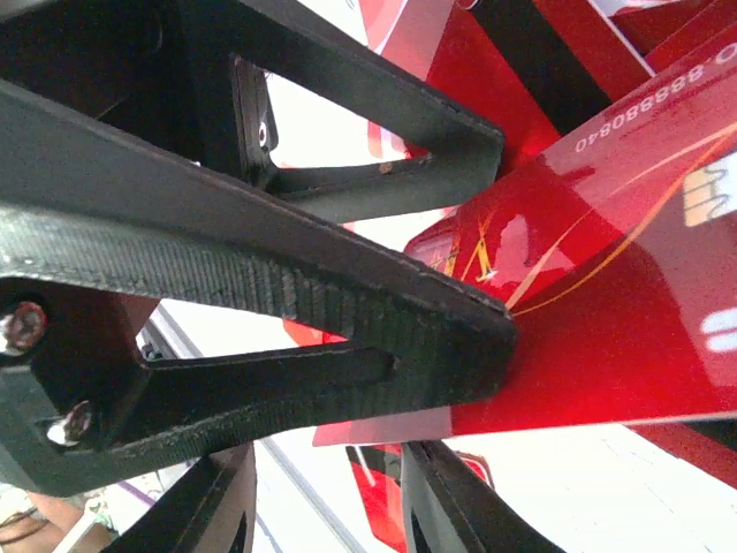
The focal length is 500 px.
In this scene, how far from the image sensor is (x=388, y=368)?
69 millimetres

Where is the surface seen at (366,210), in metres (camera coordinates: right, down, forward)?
(-0.001, -0.016, 0.120)

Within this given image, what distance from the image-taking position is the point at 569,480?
0.397 feet

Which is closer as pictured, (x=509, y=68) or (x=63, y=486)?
(x=63, y=486)

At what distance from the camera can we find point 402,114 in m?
0.103

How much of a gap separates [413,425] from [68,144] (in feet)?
0.215

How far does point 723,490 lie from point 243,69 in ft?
0.408

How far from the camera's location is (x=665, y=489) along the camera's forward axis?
10.2cm

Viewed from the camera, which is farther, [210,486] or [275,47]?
[275,47]

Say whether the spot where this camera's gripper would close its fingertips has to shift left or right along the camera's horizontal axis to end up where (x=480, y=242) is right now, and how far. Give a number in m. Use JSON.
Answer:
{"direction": "right", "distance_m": 0.027}

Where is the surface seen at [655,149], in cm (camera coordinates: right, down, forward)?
(3.8, -1.7, 6.9)

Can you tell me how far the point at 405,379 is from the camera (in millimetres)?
68

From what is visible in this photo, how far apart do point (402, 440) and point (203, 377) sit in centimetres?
3.5

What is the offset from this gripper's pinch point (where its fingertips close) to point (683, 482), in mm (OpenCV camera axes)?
(66, 4, 4)

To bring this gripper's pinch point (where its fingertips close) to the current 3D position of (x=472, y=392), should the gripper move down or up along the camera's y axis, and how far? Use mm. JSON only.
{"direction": "up", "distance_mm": 19}

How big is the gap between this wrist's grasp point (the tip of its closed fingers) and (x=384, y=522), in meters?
0.128

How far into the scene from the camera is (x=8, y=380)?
0.059m

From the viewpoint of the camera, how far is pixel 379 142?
144mm

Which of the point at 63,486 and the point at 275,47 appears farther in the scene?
the point at 275,47

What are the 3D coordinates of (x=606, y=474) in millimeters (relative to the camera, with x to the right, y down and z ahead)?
(52, 43, 112)

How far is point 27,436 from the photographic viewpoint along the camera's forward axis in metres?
0.066

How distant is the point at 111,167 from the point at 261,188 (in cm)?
7.7

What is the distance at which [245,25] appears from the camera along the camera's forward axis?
0.318 feet
